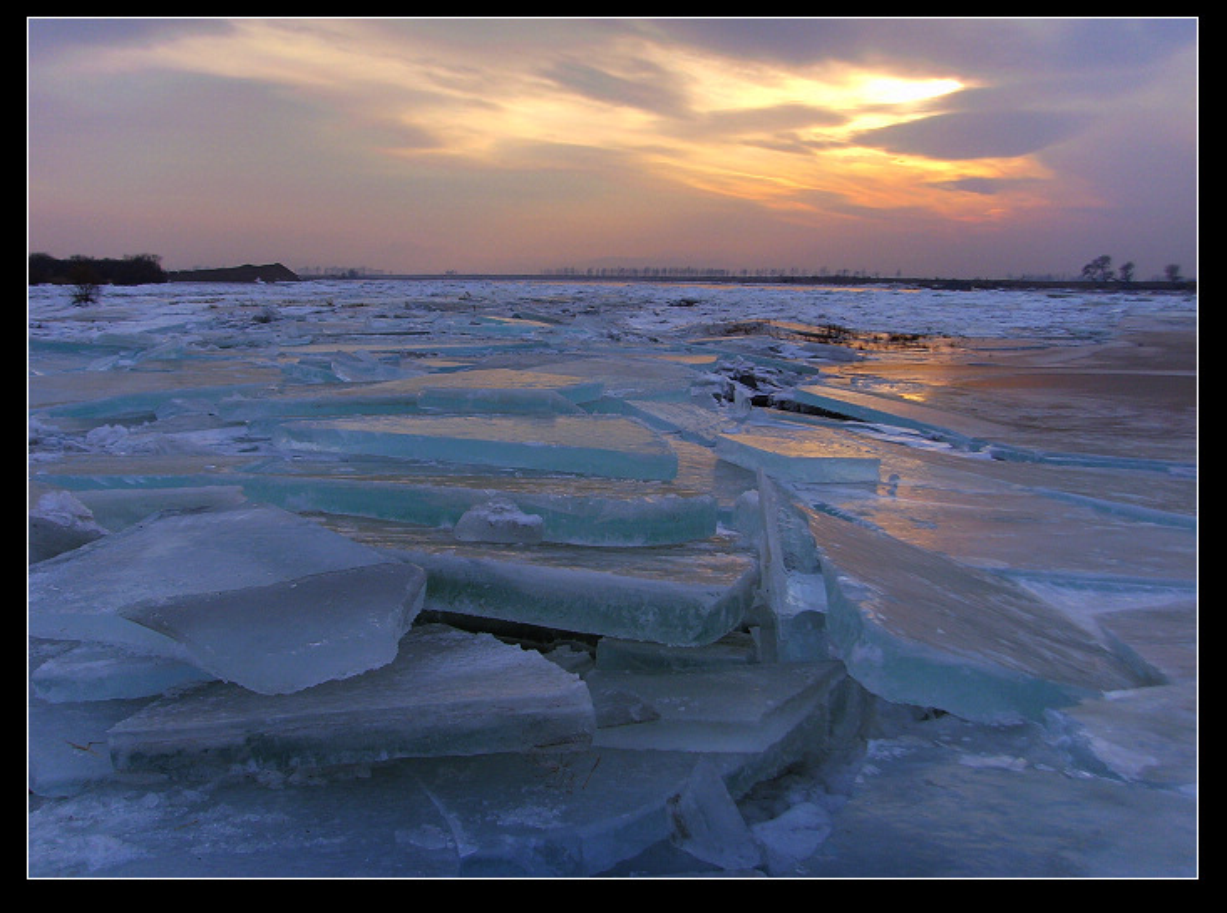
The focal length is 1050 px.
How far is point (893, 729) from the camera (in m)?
2.482
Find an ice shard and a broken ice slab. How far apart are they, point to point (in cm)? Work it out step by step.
Ice shard: at (372, 712), depth ≈ 208.5 cm
Broken ice slab: at (390, 821), depth ≈ 204.7 cm
Offset in the image plane ≈ 20.7 cm
Depth offset = 208.5 - 204.7 = 3.8 cm
Distance = sqrt(offset in the image plane^2 + depth offset^2) = sqrt(20.7^2 + 3.8^2) = 21.0 cm
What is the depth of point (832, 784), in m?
2.277
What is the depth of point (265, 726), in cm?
207.9
